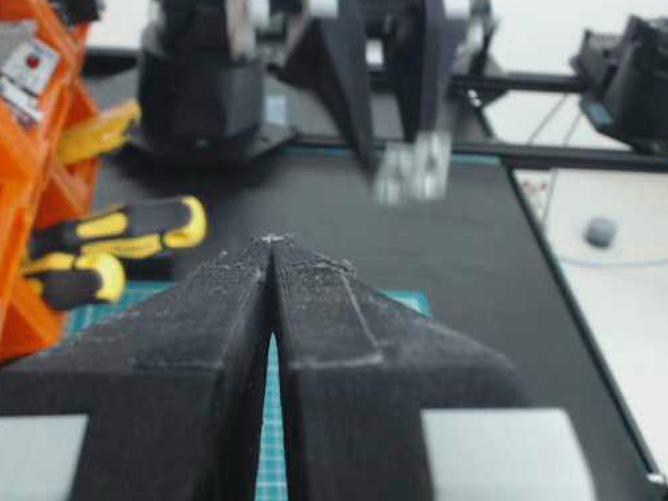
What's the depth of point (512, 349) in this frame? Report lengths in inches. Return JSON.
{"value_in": 25.6}
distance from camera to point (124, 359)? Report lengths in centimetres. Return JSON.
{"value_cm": 8.0}
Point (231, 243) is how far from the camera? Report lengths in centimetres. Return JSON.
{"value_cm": 70.4}
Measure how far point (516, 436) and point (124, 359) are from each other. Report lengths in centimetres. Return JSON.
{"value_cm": 3.6}
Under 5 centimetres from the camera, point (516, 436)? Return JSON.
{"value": false}
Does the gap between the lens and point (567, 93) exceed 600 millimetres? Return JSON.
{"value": true}
